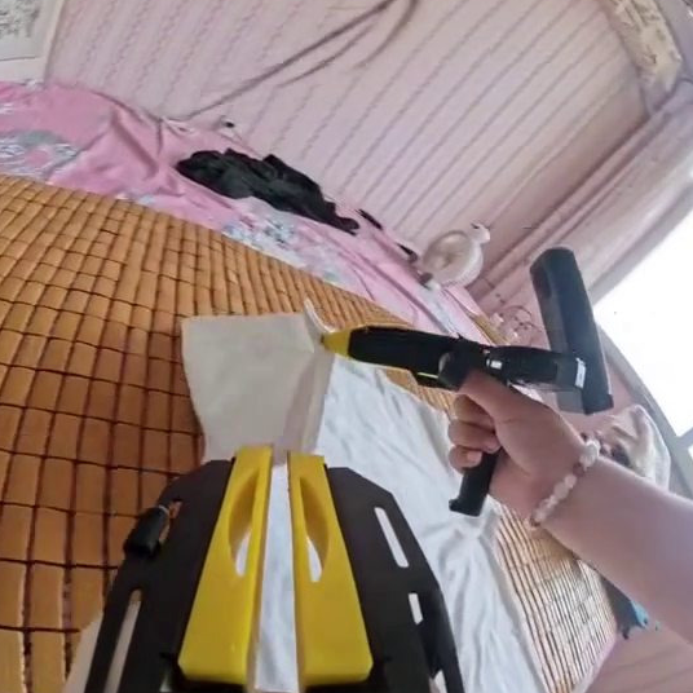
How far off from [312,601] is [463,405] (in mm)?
208

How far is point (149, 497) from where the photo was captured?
242mm

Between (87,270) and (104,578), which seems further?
(87,270)

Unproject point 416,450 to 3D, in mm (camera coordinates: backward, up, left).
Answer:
(-552, -157, -113)

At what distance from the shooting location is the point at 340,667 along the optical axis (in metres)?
0.05

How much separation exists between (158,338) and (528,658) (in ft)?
2.20

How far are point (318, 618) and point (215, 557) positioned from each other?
2.7 cm

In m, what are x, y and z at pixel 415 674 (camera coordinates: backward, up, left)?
(-0.048, -0.057, -0.015)

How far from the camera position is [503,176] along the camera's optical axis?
2123mm

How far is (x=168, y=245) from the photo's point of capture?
0.55 metres

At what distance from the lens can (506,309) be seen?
7.738 feet

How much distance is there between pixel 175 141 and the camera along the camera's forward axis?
107.4 cm

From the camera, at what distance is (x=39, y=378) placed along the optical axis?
0.25 meters

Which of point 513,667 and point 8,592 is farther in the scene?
point 513,667

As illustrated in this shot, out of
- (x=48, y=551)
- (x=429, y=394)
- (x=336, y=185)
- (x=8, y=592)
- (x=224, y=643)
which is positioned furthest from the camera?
(x=336, y=185)

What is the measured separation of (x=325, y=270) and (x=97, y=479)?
741mm

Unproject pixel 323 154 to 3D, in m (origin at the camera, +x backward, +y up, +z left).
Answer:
(-1.813, 0.999, 0.084)

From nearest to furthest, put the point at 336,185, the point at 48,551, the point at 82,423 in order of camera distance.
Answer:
the point at 48,551
the point at 82,423
the point at 336,185

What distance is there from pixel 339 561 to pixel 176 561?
0.04 metres

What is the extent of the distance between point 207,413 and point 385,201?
200.4 centimetres

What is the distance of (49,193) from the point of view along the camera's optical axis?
472 mm

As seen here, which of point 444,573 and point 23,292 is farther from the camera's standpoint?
point 444,573

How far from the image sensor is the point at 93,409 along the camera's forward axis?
26.5cm
